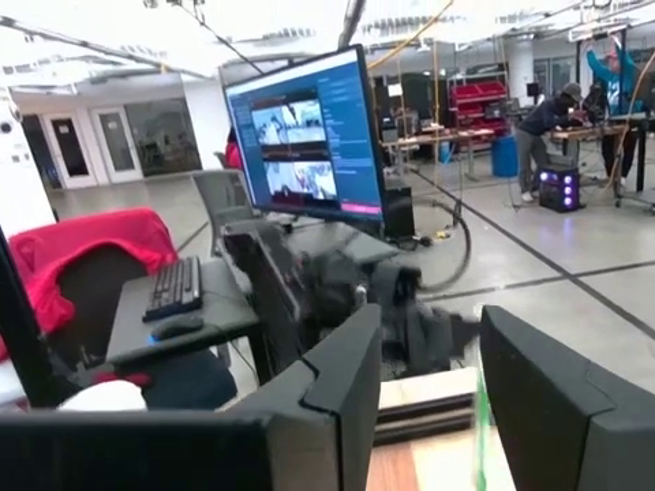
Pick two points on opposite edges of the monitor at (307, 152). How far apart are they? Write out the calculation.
Real size ≈ 40.3 cm
Edge pixels: (293, 66), (319, 217)
Size in the image = √((319 - 293)² + (217 - 66)²) = 153 px
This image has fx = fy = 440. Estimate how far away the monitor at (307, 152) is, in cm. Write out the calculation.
Depth = focal length · real size / size in the image = 440 · 40.3 / 153 = 115.9 cm
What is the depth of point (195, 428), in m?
0.035
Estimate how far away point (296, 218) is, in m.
1.673
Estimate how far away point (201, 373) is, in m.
1.530
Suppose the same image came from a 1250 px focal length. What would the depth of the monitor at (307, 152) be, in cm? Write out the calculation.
Depth = focal length · real size / size in the image = 1250 · 40.3 / 153 = 329.2 cm
